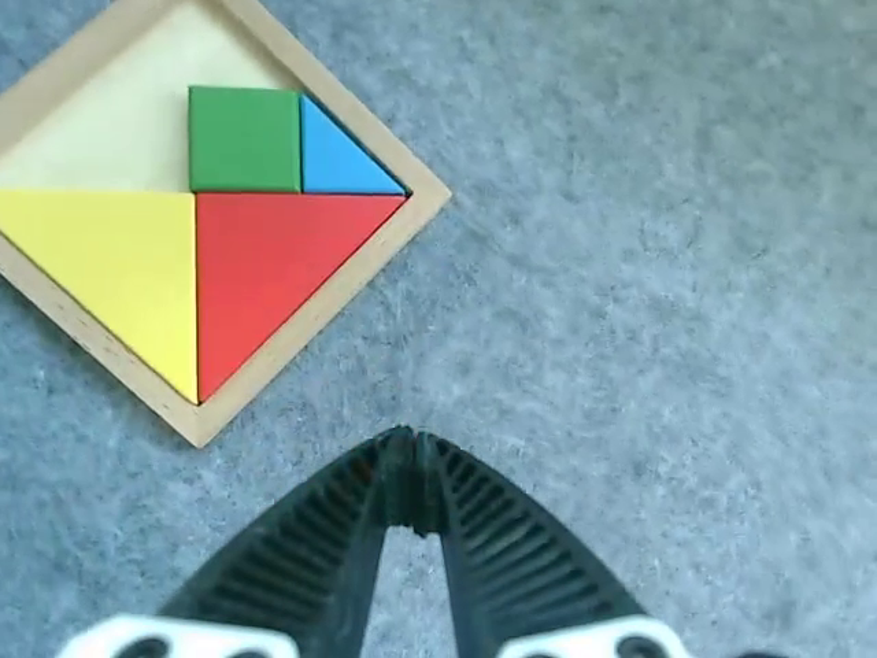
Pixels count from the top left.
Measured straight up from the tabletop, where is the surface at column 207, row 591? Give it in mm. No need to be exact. It's 126 millimetres up.
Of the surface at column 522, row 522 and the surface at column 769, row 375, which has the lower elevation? The surface at column 769, row 375 is lower.
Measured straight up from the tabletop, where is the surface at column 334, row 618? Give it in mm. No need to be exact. Its height is 131 millimetres.
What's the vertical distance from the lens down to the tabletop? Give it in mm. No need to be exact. It's 215 millimetres up.
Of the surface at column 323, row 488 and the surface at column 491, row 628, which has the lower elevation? It's the surface at column 323, row 488.
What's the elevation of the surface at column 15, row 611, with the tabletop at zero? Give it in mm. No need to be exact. It's 0 millimetres up.
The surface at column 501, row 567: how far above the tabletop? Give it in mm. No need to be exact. Its height is 126 millimetres.
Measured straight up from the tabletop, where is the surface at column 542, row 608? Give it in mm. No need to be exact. It's 134 millimetres up.
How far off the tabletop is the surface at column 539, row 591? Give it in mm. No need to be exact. Its height is 131 millimetres.
